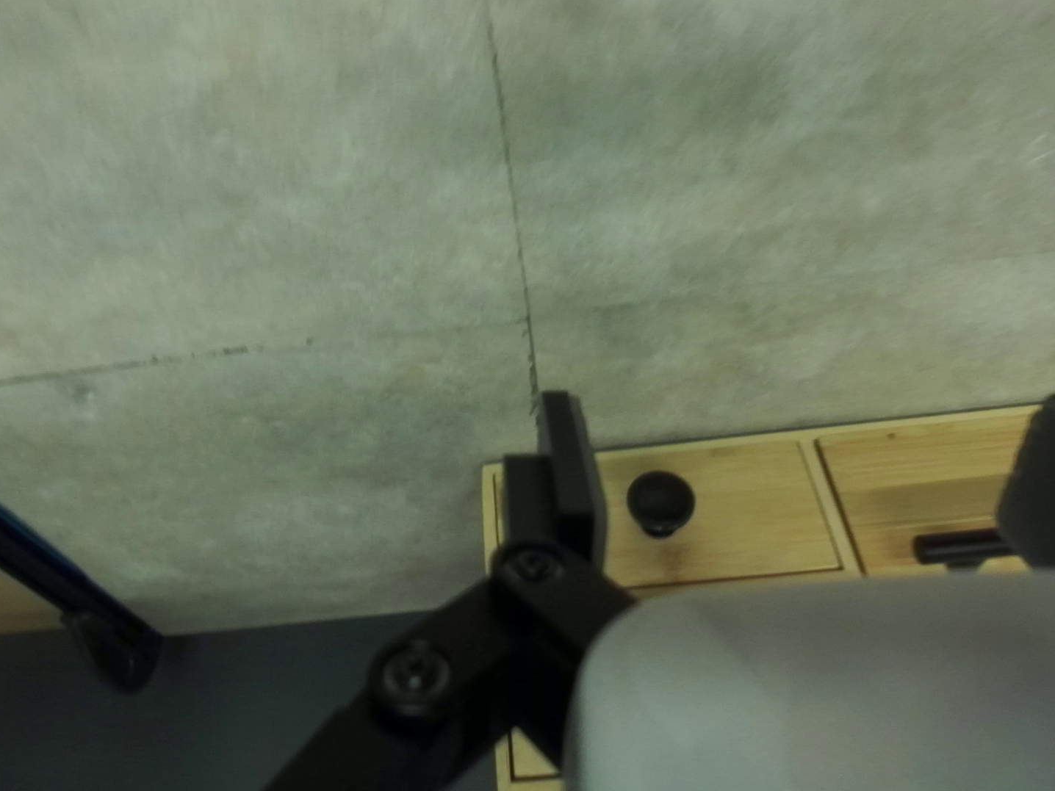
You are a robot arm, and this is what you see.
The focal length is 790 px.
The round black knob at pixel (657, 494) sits 14.1 inches from the camera.
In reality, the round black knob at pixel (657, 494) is 1.1 inches wide.
